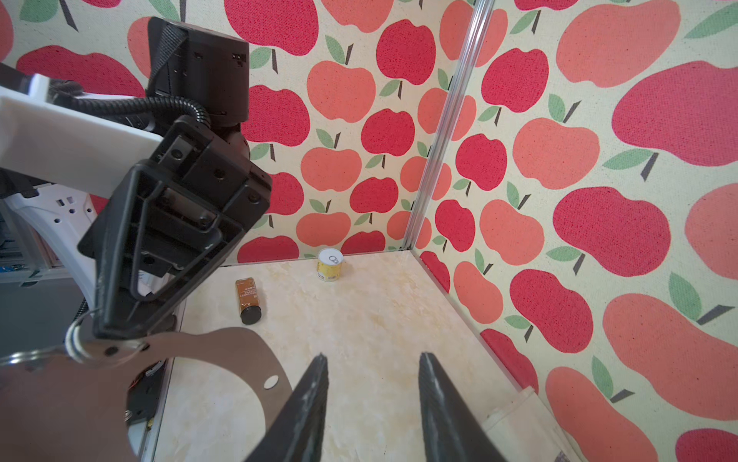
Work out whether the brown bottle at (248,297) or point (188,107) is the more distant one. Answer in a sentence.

The brown bottle at (248,297) is the more distant one.

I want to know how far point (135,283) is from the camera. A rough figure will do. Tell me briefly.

11 cm from the camera.

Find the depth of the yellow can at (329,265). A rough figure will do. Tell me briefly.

Approximately 75 cm.

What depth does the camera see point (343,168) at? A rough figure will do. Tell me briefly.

Somewhere near 80 cm.

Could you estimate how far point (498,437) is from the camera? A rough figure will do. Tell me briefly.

43 cm.

